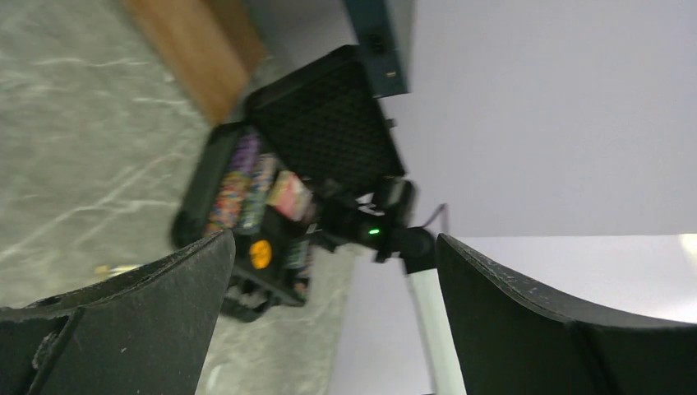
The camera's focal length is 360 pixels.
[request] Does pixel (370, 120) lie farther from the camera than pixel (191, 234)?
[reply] Yes
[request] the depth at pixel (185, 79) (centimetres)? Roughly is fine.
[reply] 50 cm
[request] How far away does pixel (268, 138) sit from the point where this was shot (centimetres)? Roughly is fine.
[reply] 61 cm
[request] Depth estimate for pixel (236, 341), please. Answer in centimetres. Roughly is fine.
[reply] 59 cm
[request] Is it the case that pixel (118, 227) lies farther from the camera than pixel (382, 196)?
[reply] No
